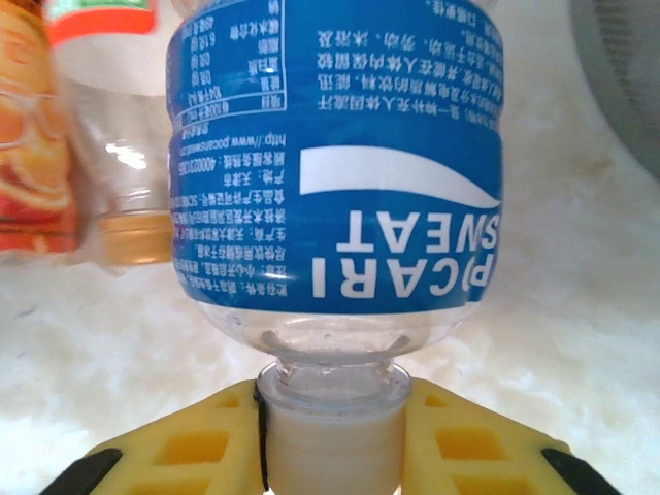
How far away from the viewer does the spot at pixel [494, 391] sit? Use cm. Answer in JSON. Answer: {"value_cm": 15.8}
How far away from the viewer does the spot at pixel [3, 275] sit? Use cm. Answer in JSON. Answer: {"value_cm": 19.2}
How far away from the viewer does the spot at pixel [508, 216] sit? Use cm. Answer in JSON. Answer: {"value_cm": 15.9}
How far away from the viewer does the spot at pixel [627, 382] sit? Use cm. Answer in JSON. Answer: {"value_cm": 15.1}
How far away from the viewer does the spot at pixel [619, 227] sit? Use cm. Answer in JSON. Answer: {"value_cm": 15.3}
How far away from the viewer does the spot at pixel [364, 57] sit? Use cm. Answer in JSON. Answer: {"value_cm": 5.1}
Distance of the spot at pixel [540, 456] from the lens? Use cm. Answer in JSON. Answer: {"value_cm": 6.3}
